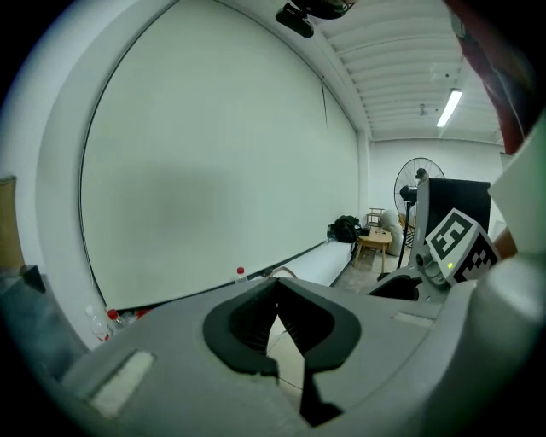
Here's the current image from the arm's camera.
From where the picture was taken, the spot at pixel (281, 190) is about 819 mm away.
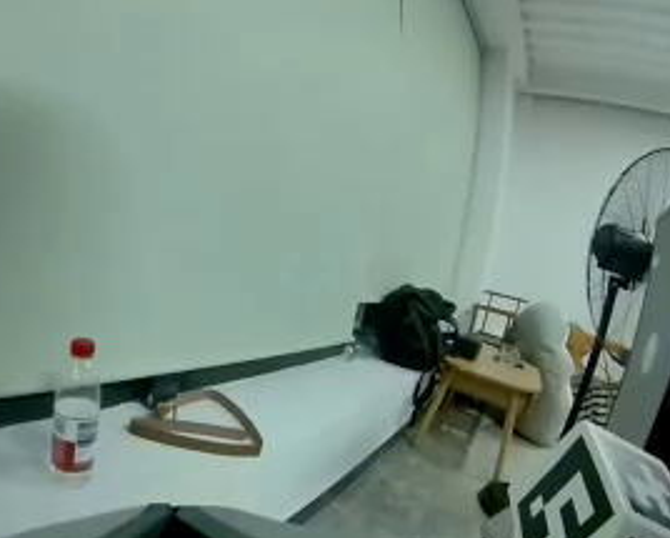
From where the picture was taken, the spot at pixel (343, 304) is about 1310 mm away.
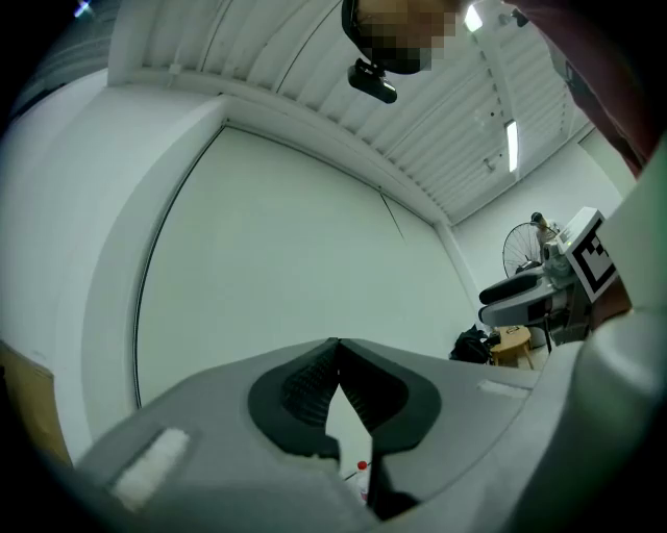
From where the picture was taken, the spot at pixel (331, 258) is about 810 mm away.
